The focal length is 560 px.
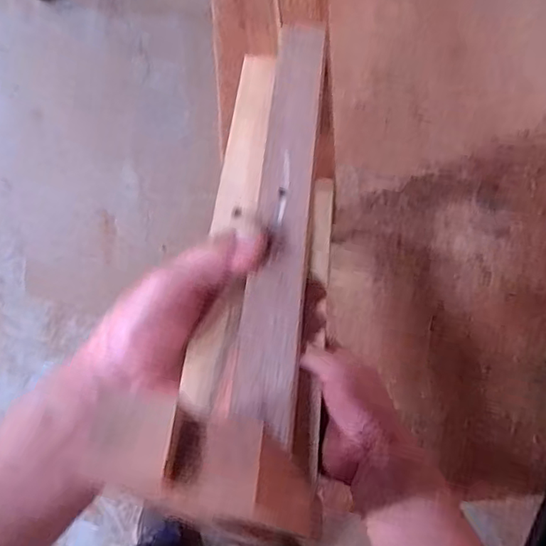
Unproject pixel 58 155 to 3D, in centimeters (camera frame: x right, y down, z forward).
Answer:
(-56.7, -31.1, 148.5)

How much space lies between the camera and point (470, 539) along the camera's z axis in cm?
36.7

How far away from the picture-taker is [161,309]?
295 millimetres

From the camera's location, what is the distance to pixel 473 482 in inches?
22.34

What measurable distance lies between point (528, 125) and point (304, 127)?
46.7 cm

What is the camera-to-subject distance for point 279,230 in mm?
311

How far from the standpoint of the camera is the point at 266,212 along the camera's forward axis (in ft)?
1.04

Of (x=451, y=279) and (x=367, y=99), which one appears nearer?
(x=451, y=279)

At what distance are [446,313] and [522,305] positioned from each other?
0.288 ft

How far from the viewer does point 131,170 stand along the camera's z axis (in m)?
1.46

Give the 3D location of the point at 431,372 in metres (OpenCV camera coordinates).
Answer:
(0.172, 0.109, 0.611)

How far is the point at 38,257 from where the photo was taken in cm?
140.2

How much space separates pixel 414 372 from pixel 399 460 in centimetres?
21.5

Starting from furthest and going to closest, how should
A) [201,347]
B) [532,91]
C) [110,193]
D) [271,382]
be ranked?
[110,193] > [532,91] > [201,347] > [271,382]

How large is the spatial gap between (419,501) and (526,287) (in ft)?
1.14

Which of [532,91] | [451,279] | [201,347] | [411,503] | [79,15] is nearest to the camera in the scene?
[201,347]

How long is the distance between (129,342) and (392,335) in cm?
39.5

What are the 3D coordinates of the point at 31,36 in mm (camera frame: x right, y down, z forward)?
(-682, -668, 1587)

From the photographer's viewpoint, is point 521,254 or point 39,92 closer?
point 521,254

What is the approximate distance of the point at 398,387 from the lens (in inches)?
23.74

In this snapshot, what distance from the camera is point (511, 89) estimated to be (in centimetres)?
70.5

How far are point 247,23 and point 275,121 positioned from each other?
0.09 meters

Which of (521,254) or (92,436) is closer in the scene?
(92,436)
